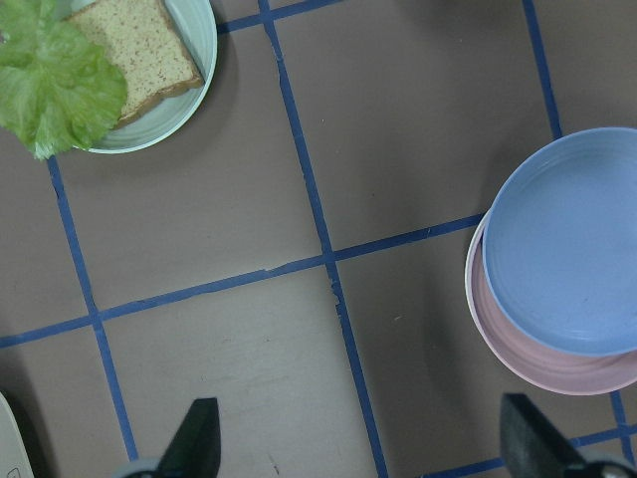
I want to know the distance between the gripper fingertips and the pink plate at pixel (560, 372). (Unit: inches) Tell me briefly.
From the fingertips, the distance to the pink plate at pixel (560, 372) comes to 14.1 inches.
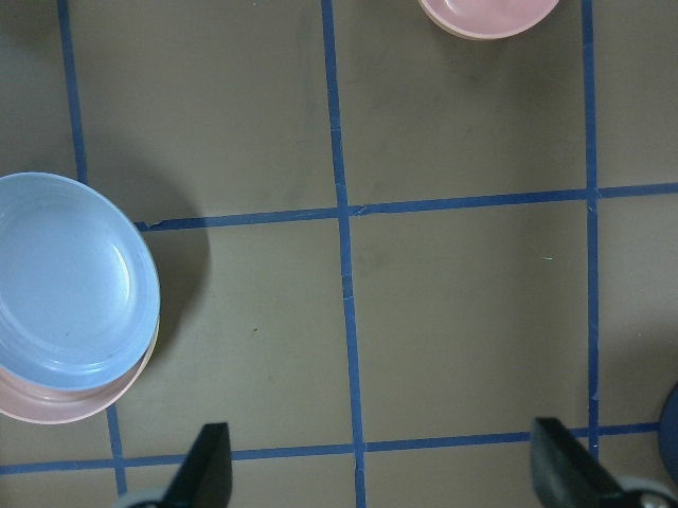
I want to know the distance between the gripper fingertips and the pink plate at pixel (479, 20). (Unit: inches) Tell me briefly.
From the fingertips, the distance to the pink plate at pixel (479, 20) comes to 16.0 inches.
